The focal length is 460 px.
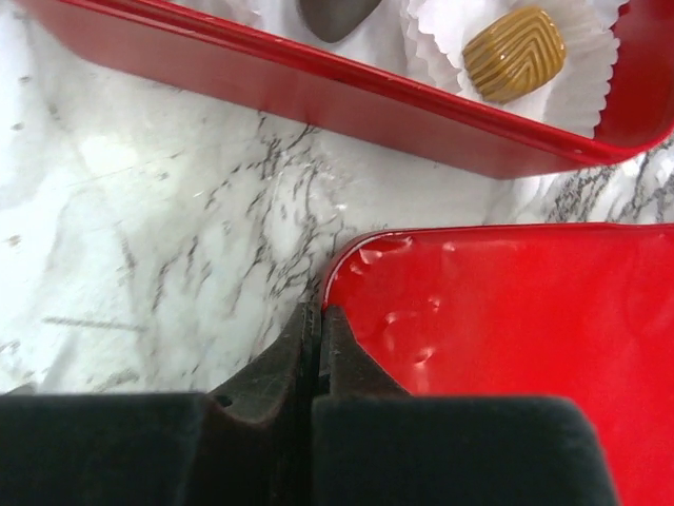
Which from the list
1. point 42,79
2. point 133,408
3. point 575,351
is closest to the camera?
point 133,408

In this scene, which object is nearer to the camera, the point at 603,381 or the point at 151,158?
the point at 151,158

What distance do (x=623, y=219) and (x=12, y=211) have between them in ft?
0.732

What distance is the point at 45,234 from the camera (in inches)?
5.82

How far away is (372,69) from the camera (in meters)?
0.104

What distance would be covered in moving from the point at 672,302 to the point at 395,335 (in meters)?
0.117

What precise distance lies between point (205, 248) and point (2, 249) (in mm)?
63

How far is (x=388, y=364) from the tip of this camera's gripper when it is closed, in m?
0.035

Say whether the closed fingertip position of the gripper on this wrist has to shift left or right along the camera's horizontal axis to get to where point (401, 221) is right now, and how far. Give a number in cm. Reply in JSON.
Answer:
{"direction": "right", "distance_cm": 2.8}

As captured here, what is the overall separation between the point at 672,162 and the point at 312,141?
0.148 metres

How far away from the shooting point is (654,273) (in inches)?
7.10

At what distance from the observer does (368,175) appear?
0.164 meters

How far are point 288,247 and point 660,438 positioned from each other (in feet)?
0.574

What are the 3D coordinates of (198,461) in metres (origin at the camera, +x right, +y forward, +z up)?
(-0.010, 0.034, -0.016)

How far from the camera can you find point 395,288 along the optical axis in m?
0.163

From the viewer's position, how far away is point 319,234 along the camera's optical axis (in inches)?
6.41

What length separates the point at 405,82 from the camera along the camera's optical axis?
10.6 centimetres

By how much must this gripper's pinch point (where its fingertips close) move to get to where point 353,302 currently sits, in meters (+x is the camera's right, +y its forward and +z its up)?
(0.010, 0.013, 0.002)

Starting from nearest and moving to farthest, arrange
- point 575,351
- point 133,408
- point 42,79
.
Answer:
point 133,408, point 42,79, point 575,351

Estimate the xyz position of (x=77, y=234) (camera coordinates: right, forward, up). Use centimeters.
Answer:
(-8.5, 14.9, 0.6)

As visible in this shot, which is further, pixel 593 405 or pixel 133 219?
pixel 593 405

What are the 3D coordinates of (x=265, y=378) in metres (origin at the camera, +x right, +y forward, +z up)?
(-0.013, 0.085, -0.023)

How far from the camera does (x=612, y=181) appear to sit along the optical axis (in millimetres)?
180

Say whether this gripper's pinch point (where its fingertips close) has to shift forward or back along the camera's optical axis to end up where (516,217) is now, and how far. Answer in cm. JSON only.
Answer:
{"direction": "forward", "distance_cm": 2.6}

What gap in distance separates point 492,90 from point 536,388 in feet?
0.372

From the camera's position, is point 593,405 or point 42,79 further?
point 593,405

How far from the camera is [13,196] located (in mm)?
145
